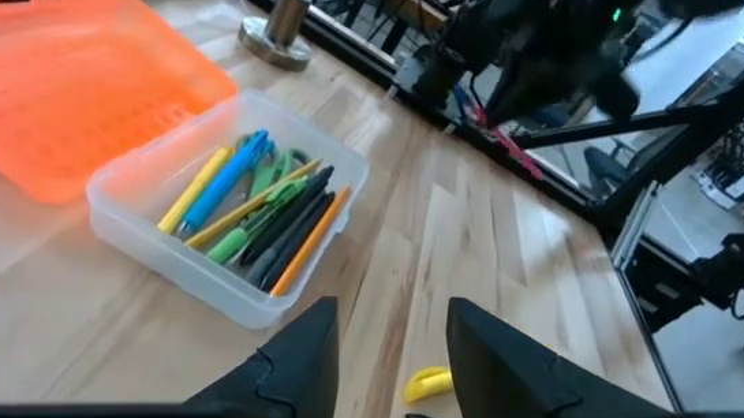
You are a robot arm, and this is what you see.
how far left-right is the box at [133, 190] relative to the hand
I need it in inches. From here, 6.1 inches left.
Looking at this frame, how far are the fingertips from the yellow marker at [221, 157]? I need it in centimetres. roughly 27.8 centimetres
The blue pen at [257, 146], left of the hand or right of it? Left, no doubt.
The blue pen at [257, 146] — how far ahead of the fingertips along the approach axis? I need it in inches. The blue pen at [257, 146]: 10.7 inches.
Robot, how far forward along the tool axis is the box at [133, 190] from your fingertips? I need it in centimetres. 18.0 centimetres from the fingertips.
